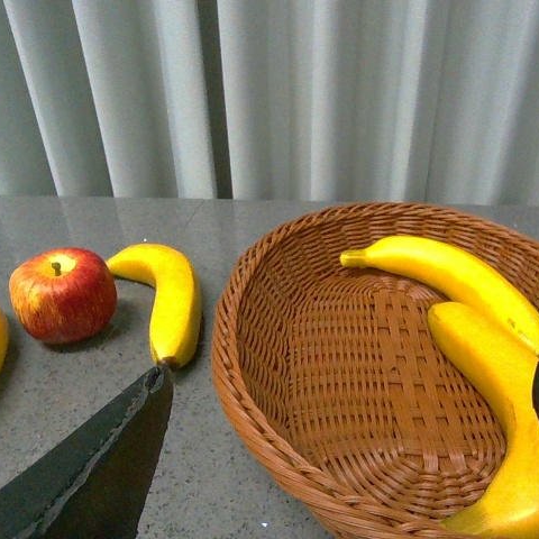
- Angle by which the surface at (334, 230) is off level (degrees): 75°
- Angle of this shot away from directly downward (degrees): 61°
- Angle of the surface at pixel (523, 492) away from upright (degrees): 71°
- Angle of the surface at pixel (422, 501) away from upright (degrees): 86°
